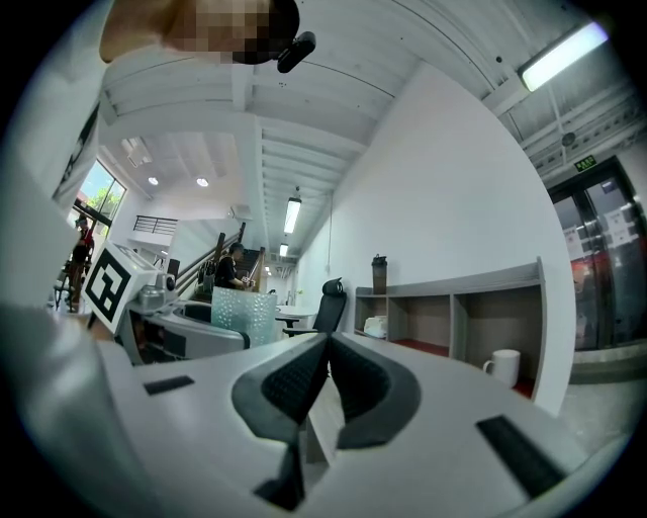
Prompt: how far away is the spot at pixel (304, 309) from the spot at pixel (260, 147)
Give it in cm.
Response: That's roughly 222.6 cm.

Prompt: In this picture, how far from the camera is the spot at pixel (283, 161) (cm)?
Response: 177.4 cm, roughly.

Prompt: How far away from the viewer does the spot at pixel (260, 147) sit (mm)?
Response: Maybe 1452 mm.

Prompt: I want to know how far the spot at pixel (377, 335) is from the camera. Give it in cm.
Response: The depth is 68.3 cm.

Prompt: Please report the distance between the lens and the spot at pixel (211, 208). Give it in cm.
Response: Approximately 339.2 cm.

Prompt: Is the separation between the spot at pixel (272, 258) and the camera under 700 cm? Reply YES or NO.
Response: YES

